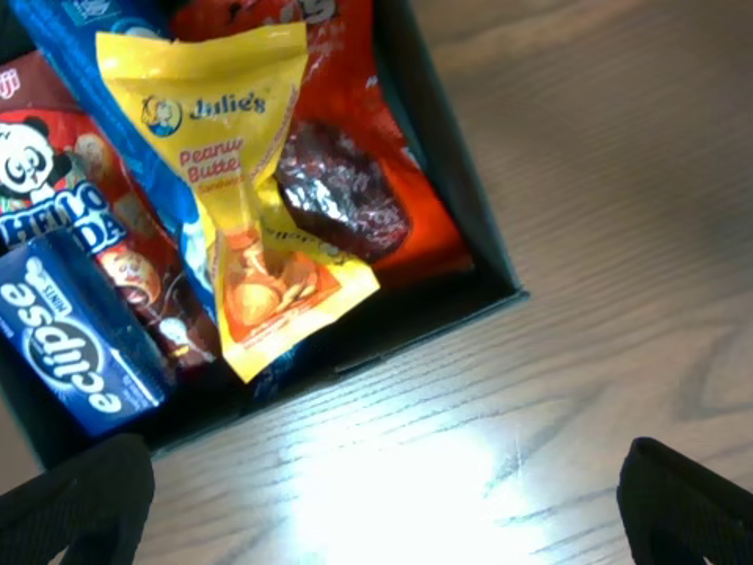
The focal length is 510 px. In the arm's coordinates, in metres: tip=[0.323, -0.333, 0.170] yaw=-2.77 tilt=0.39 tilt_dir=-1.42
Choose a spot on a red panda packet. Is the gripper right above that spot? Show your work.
Red panda packet: pixel (33, 173)
Where the gripper would land: (354, 344)
Offset right in the image ≈ -0.124 m
Offset up in the image ≈ 0.067 m
Image right, in the arm's axes = (cos(yaw), sin(yaw)) = (cos(-2.77), sin(-2.77)) = (-0.932, -0.363)
Image up, in the arm's axes = (-sin(yaw), cos(yaw)) = (0.363, -0.932)
Move = offset right × image right + offset up × image up = -0.124 × (-0.932, -0.363) + 0.067 × (0.363, -0.932) = (0.140, -0.017) m
Goal = tip + move = (0.323, -0.333) + (0.140, -0.017) = (0.463, -0.350) m
Length of the move = √(0.140² + (-0.017)²) = 0.141 m
Lined up (within 0.02 m)? 0.141 ≥ 0.02, so no
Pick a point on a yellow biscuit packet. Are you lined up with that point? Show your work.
Yellow biscuit packet: pixel (253, 187)
Where the gripper would land: (354, 344)
Offset right in the image ≈ -0.037 m
Offset up in the image ≈ 0.059 m
Image right, in the arm's axes = (cos(yaw), sin(yaw)) = (cos(-2.77), sin(-2.77)) = (-0.932, -0.363)
Image up, in the arm's axes = (-sin(yaw), cos(yaw)) = (0.363, -0.932)
Move = offset right × image right + offset up × image up = -0.037 × (-0.932, -0.363) + 0.059 × (0.363, -0.932) = (0.056, -0.042) m
Goal = tip + move = (0.323, -0.333) + (0.056, -0.042) = (0.379, -0.375) m
Length of the move = √(0.056² + (-0.042)²) = 0.070 m
Lined up (within 0.02 m)? 0.070 ≥ 0.02, so no
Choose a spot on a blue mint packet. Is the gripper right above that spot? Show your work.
Blue mint packet: pixel (74, 339)
Where the gripper would land: (354, 344)
Offset right in the image ≈ -0.106 m
Offset up in the image ≈ 0.004 m
Image right, in the arm's axes = (cos(yaw), sin(yaw)) = (cos(-2.77), sin(-2.77)) = (-0.932, -0.363)
Image up, in the arm's axes = (-sin(yaw), cos(yaw)) = (0.363, -0.932)
Move = offset right × image right + offset up × image up = -0.106 × (-0.932, -0.363) + 0.004 × (0.363, -0.932) = (0.100, 0.035) m
Goal = tip + move = (0.323, -0.333) + (0.100, 0.035) = (0.423, -0.298) m
Length of the move = √(0.100² + 0.035²) = 0.106 m
Lined up (within 0.02 m)? 0.106 ≥ 0.02, so no
